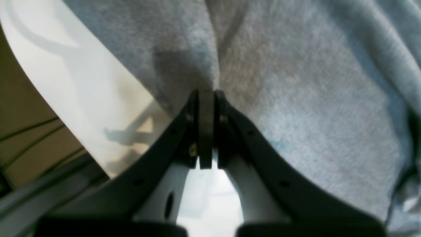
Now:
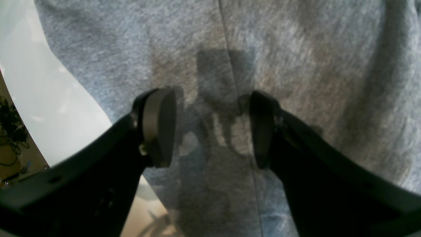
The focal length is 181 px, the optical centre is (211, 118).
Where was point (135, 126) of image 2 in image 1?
on the gripper
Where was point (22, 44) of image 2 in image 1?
out of view
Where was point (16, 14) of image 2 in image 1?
out of view
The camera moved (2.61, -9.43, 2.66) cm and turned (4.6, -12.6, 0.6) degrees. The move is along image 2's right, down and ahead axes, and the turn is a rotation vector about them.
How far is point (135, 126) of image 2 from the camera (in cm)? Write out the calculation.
Same point in image 1: it moves with the camera, so can't triangulate
Depth ≈ 8.1 cm
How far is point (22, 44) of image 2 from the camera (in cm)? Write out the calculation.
Same point in image 1: out of view, so can't triangulate
Depth ≈ 18.0 cm
